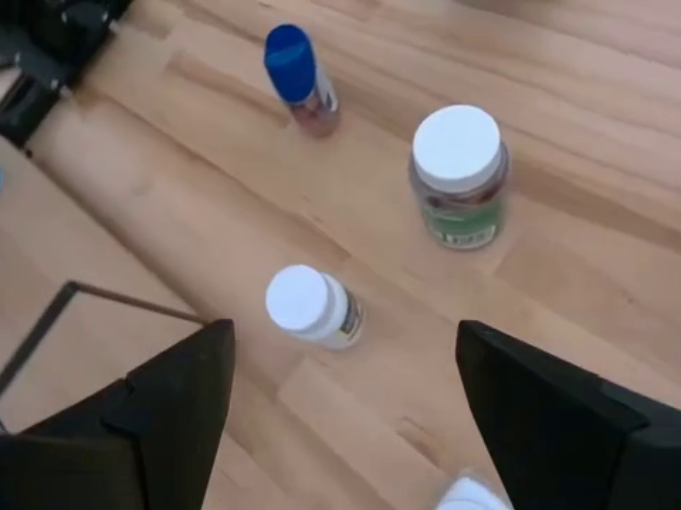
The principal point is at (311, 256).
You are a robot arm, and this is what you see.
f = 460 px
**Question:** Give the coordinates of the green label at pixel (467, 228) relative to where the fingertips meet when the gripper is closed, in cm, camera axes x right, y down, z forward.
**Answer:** (9.9, -4.0, 20.6)

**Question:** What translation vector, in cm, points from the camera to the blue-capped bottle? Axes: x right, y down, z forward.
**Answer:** (-0.3, -14.2, 37.6)

